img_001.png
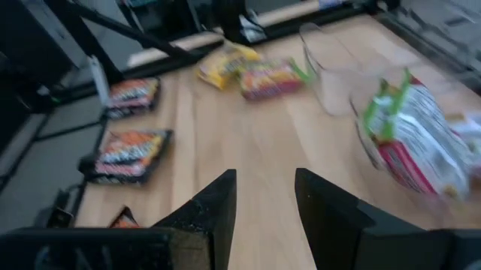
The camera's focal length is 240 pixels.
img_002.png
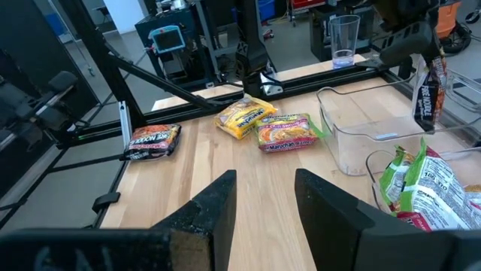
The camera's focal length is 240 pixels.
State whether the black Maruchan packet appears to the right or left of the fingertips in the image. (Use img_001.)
Left
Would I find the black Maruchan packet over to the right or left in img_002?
Right
